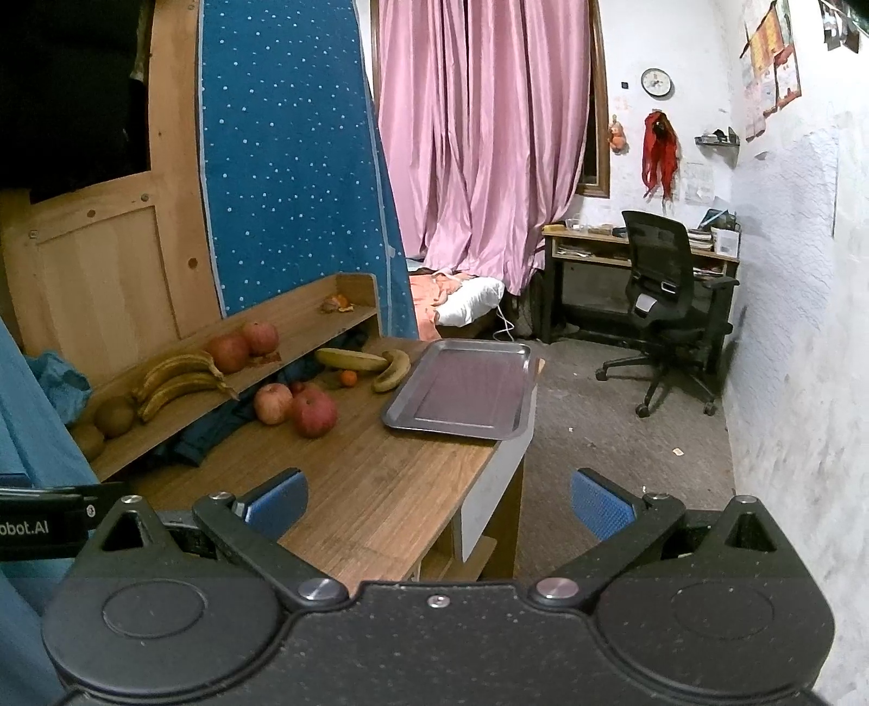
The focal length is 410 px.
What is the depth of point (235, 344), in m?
0.593
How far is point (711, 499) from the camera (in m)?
1.245
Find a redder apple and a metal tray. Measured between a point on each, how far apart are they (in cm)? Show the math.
Redder apple: at (315, 413), depth ≈ 54.0 cm
Metal tray: at (466, 388), depth ≈ 65.5 cm
Gap across the image ≈ 21.6 cm
Depth gap = 65.5 - 54.0 = 11.5 cm
Total distance = √(gap across the image² + depth gap²) = √(21.6² + 11.5²) = 24.5 cm
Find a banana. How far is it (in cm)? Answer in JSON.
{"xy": [188, 383], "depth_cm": 52.9}
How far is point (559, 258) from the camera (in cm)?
233.4
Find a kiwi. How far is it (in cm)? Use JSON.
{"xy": [115, 415], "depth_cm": 42.5}
